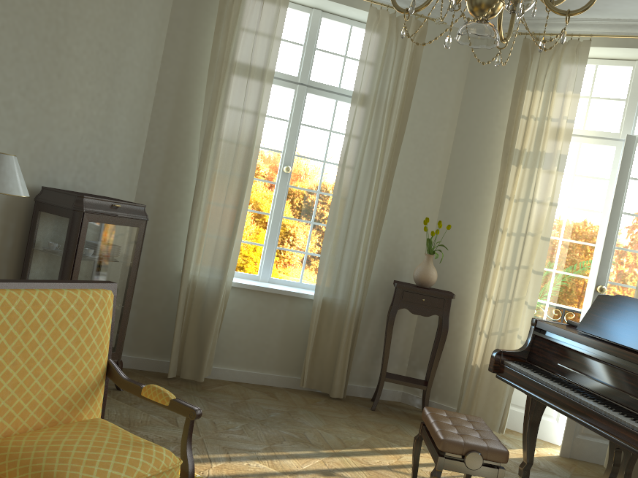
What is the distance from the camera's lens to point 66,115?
4598 millimetres

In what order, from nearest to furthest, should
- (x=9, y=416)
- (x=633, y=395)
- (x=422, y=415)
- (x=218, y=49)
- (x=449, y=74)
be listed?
(x=9, y=416)
(x=633, y=395)
(x=422, y=415)
(x=218, y=49)
(x=449, y=74)

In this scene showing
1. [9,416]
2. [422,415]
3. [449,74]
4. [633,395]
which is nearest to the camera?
[9,416]

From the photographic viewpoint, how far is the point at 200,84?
537 centimetres

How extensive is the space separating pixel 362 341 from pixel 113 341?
7.46ft

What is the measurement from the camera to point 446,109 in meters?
5.95

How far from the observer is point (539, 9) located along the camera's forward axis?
5.38 m

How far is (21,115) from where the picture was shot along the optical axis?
4.30 metres

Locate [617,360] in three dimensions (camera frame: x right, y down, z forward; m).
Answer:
(1.68, 0.68, 3.66)

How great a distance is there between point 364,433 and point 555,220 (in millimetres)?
2571

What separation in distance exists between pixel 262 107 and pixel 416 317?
238cm

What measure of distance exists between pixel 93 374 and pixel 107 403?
1.94 meters

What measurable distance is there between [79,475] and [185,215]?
346 cm

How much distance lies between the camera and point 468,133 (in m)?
5.93

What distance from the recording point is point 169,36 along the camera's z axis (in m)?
5.27

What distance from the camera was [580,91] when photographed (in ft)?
17.4

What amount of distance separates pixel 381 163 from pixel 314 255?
1.09 m

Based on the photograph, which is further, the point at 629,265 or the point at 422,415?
the point at 629,265

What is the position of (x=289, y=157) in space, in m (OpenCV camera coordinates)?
(-0.27, -0.75, 5.90)

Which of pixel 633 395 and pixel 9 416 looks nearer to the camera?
pixel 9 416

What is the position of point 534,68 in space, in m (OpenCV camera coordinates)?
(1.83, -1.45, 5.49)

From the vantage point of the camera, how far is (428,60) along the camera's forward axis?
19.3 ft

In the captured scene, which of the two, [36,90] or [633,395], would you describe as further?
[36,90]
